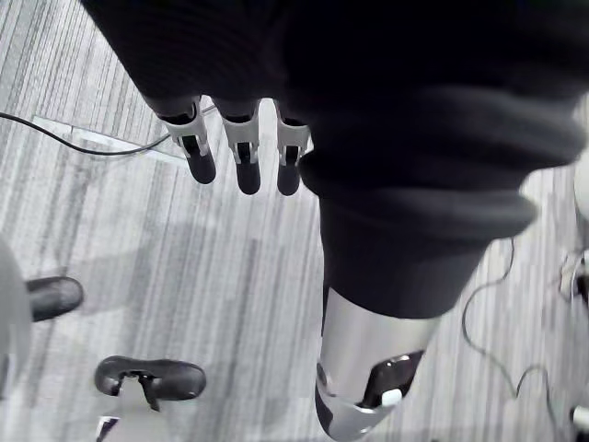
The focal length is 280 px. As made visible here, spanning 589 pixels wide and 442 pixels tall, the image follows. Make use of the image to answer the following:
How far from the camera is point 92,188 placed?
0.518 metres

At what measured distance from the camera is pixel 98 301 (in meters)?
0.514

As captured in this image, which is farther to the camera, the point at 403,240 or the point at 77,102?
the point at 77,102

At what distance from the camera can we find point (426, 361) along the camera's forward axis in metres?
0.849

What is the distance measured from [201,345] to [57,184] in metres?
0.406

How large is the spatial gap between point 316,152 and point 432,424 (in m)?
1.075

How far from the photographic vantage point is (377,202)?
6.3cm

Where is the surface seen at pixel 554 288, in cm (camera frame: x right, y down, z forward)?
(109.6, 25.9, 118.1)

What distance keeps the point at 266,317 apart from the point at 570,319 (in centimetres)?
144.7

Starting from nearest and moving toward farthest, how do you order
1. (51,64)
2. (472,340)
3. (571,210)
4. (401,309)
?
(401,309) → (51,64) → (472,340) → (571,210)

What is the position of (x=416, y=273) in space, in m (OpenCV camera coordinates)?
(0.030, 0.011, 0.072)

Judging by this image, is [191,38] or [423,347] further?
[423,347]

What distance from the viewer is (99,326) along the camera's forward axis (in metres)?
0.512

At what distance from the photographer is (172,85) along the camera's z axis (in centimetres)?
7.0

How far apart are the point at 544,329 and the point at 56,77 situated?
1739 mm

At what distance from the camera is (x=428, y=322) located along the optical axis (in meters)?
0.084

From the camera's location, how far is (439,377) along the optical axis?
34.17 inches

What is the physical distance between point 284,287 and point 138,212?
0.351 metres

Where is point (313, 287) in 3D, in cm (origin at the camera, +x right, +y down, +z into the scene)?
(3.2, 14.8, 69.5)

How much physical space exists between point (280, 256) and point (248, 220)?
4.51 inches

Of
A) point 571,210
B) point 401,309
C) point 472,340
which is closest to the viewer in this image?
point 401,309

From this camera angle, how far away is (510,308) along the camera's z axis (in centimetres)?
103.7

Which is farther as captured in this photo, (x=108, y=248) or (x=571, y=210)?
(x=571, y=210)
